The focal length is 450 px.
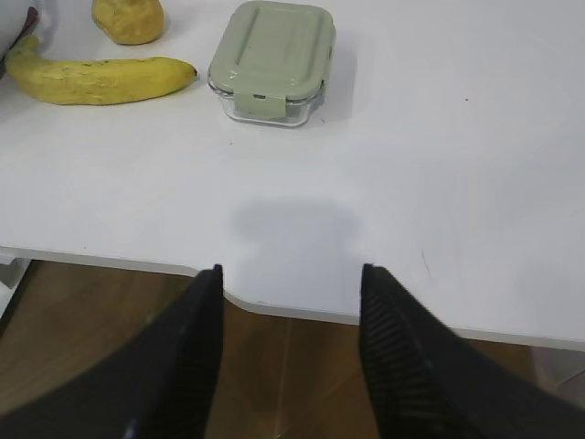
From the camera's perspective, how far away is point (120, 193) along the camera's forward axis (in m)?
0.384

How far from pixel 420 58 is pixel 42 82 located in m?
0.386

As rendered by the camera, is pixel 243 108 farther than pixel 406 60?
No

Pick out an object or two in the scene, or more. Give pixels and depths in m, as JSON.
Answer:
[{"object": "lunch box", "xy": [273, 60], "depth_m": 0.389}]

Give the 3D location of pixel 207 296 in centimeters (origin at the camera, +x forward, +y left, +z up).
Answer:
(9.9, 1.9, -2.1)

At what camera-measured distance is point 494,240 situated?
0.362 meters

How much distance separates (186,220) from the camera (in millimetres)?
368

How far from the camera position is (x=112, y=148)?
1.357 feet

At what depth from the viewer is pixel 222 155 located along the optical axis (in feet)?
1.348

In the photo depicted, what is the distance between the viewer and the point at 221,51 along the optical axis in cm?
39.3

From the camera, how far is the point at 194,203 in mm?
379

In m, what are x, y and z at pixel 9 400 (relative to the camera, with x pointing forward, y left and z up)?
(1.027, 0.650, -0.450)

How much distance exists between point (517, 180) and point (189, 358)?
38.4 centimetres

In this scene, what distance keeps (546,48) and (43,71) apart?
529 millimetres

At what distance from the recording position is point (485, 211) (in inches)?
14.88

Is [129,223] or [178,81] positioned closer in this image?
[129,223]

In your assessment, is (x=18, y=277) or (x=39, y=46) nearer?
(x=39, y=46)

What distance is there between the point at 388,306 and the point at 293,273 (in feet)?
0.819
